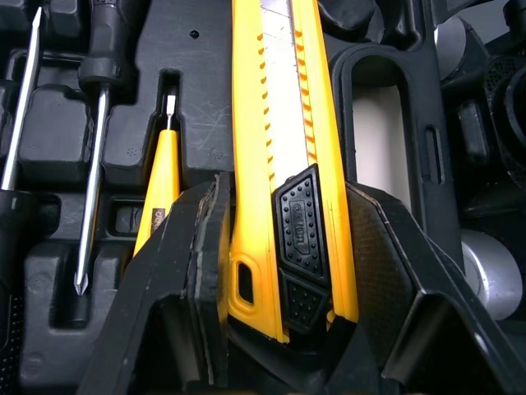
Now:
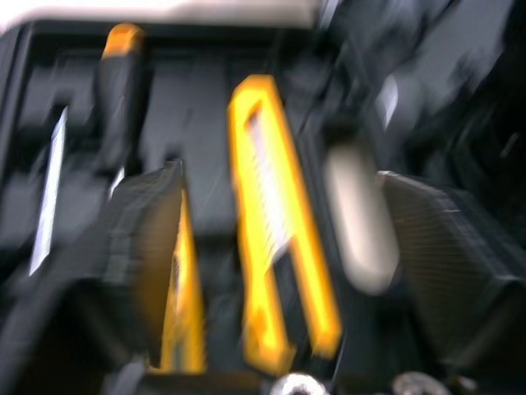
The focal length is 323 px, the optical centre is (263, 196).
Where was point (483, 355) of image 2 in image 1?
on the gripper
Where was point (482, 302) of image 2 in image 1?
on the gripper
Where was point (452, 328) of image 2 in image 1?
on the gripper
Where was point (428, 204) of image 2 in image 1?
on the gripper
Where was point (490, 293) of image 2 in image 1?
on the gripper
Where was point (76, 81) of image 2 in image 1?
out of view
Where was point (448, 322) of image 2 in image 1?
on the gripper
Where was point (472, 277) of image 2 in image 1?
on the gripper
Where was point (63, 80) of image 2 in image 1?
out of view
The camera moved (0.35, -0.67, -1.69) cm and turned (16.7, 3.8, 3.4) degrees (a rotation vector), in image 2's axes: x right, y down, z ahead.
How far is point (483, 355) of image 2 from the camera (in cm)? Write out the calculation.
In image 1: it moves with the camera, so can't triangulate
Estimated depth ≈ 6.3 cm
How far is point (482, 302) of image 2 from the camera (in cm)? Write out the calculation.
In image 1: it moves with the camera, so can't triangulate
Estimated depth ≈ 6.0 cm
